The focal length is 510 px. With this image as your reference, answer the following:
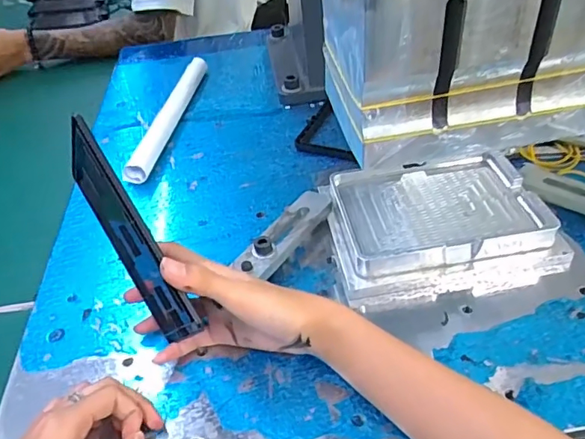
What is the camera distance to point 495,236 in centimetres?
43.8

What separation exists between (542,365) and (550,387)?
0.067 ft

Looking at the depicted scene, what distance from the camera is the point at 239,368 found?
39.7cm

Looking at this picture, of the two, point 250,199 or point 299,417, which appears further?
point 250,199

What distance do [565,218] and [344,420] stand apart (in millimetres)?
288

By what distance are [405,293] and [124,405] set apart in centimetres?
23.8

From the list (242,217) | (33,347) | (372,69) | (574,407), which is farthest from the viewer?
(242,217)

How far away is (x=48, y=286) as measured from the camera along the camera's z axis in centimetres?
48.0

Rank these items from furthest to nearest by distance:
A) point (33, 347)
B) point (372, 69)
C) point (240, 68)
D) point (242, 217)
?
point (240, 68) > point (242, 217) > point (33, 347) > point (372, 69)

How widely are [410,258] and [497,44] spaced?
187mm

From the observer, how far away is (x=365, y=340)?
33.9cm

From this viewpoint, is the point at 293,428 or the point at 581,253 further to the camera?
the point at 581,253

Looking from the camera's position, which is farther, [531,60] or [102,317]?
[102,317]

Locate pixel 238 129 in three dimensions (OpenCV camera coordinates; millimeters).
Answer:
(-71, -118, 670)

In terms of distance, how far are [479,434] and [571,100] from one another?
0.753ft

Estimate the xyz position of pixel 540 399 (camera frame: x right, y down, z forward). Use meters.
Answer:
(0.170, 0.124, 0.351)

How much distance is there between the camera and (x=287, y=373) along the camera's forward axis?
15.27 inches

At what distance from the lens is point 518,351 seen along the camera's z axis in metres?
0.388

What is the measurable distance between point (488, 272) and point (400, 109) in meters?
0.186

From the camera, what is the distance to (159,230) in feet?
1.732

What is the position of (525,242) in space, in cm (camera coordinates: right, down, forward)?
(20.0, 2.0, 43.8)

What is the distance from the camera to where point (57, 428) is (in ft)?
1.019

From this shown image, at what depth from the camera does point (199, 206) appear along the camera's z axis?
556 mm
